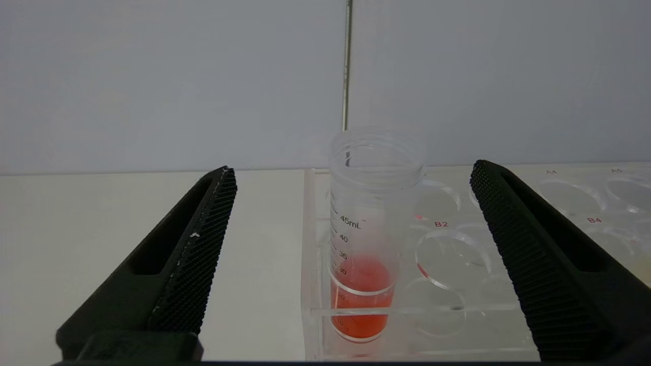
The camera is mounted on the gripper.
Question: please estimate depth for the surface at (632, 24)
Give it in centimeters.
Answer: 22.8cm

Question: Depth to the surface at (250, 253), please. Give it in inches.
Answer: 8.8in

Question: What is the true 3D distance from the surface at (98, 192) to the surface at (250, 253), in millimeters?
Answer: 151mm

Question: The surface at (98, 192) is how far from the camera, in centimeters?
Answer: 27.2cm

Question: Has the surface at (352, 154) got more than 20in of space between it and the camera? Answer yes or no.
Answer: no

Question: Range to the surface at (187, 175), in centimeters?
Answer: 28.9cm

